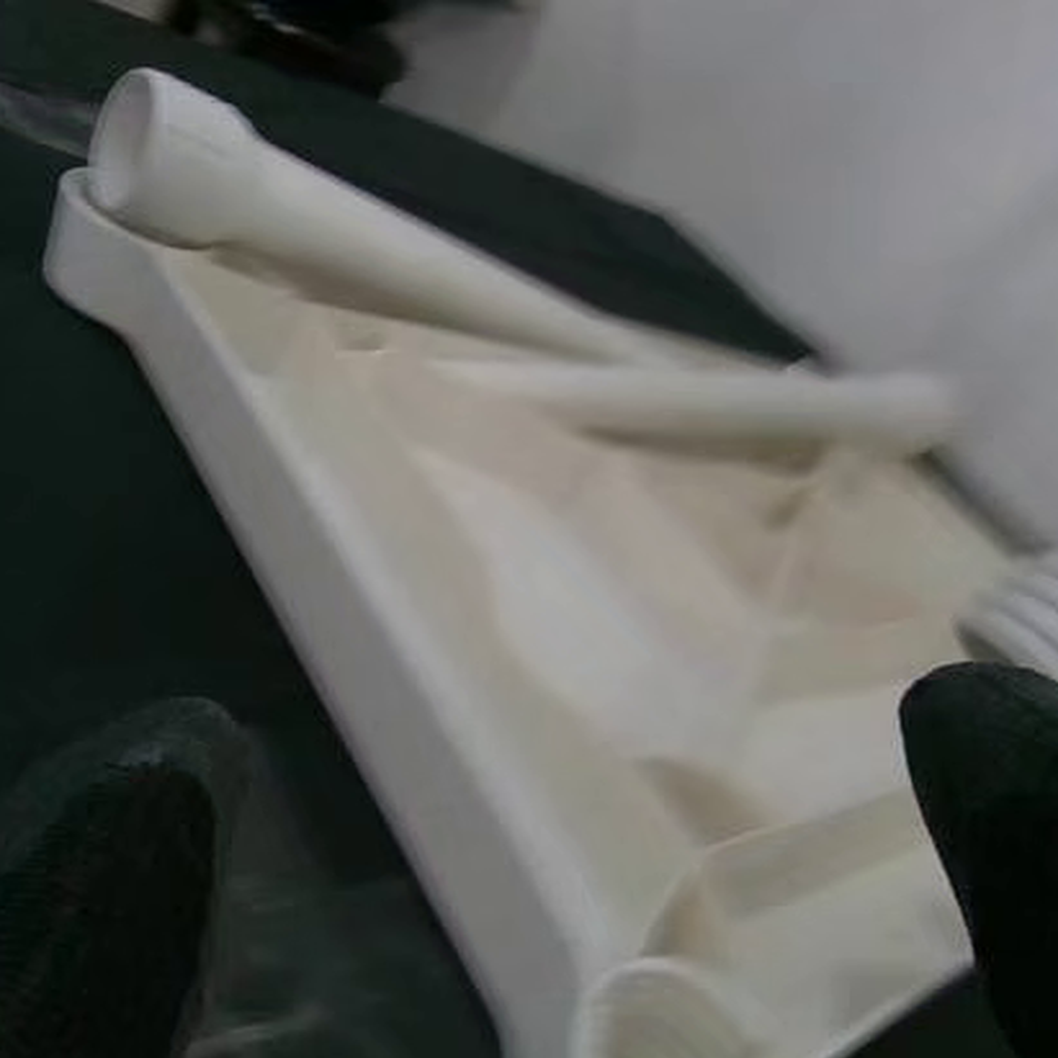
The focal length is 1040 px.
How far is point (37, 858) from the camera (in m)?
0.069
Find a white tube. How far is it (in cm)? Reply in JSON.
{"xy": [186, 173], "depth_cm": 32.8}
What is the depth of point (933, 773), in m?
0.093
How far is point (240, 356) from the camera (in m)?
0.358
